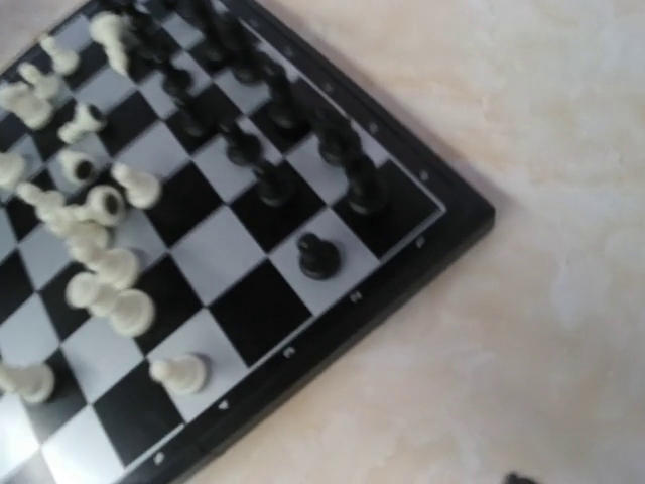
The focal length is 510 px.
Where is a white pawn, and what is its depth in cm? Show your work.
Location: (182, 375)
Opposite edges: (154, 380), (206, 371)
Size in the image = √((206 − 154)² + (380 − 371)²) = 53 px
Real size ≈ 2.0 cm
Distance = focal length × real size ÷ size in the image = 510 × 2.0 ÷ 53 = 19.2 cm
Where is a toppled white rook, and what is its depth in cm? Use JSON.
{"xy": [32, 382], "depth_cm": 19.5}
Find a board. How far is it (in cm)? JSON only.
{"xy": [227, 286], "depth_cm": 20.2}
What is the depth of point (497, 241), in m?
0.200
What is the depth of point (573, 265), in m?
0.189
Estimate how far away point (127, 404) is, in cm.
19.3
